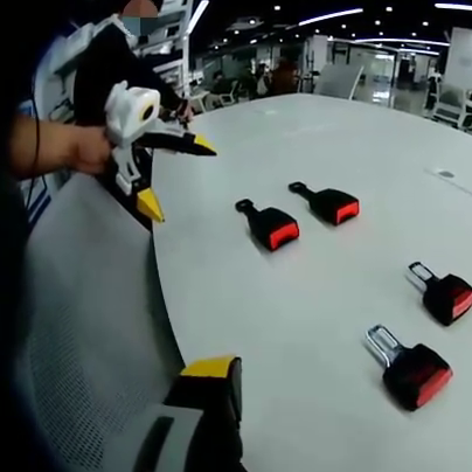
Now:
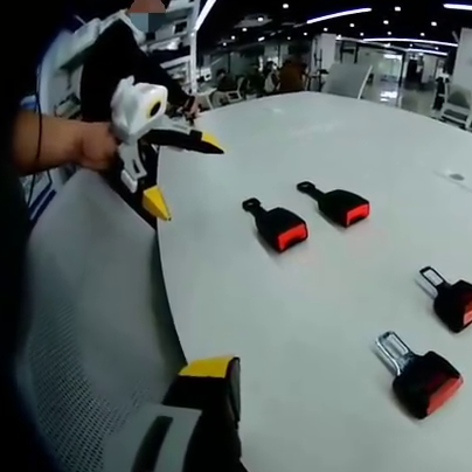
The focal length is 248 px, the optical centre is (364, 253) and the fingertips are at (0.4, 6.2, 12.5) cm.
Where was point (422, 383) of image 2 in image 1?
[411, 375]
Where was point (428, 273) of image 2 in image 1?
[416, 268]
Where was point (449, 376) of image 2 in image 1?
[438, 368]
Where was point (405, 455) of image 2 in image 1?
[398, 448]
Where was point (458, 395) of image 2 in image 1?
[448, 387]
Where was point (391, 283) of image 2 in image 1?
[381, 278]
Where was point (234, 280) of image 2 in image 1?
[227, 279]
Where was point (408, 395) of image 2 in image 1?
[398, 387]
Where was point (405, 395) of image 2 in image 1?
[395, 387]
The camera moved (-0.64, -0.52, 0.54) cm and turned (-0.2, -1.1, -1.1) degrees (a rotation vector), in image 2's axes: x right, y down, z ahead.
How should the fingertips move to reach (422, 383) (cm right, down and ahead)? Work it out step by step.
Same point in image 1: (411, 375)
Lens distortion: too large to triangulate
Depth by eye ≈ 17.7 cm
Right of the camera ≈ 4.7 cm
Down from the camera ≈ 10.6 cm
From the fingertips = (right, down, depth) - fingertips = (4.7, 10.6, 17.7) - (0.4, 6.2, 12.5) = (4.3, 4.4, 5.2) cm
Would the fingertips close on that exact spot? no
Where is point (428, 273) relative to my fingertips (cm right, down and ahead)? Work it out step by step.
Same point in image 1: (416, 268)
Lens distortion: small
Corrected for the turn = (416, 268) rotated by (0.2, 1.1, 1.1) degrees = (421, 268)
Shift in x = 421 - 428 = -7 px, too small to triangulate
Depth by eye ≈ 29.1 cm
Right of the camera ≈ 7.7 cm
Down from the camera ≈ 2.5 cm
From the fingertips = (right, down, depth) - fingertips = (7.7, 2.5, 29.1) - (0.4, 6.2, 12.5) = (7.3, -3.7, 16.6) cm
Would the fingertips close on that exact spot? no
